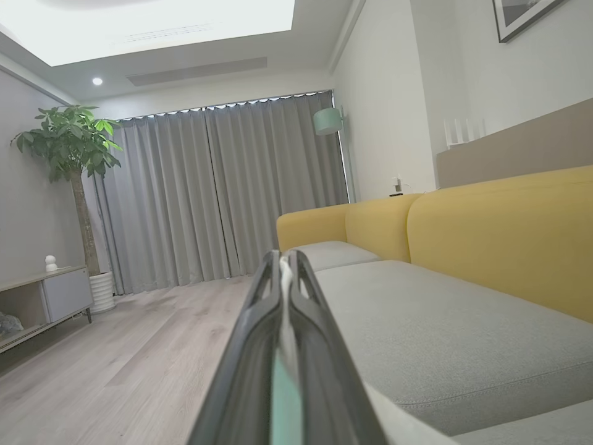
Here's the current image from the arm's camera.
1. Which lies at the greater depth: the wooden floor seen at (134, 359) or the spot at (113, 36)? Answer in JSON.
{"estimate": "spot at (113, 36)"}
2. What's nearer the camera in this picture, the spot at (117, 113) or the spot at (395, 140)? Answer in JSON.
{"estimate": "spot at (395, 140)"}
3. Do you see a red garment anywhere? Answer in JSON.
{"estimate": false}
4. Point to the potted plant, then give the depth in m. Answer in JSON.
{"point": [73, 142], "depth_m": 2.56}
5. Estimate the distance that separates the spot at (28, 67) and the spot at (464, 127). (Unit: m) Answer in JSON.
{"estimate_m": 3.56}
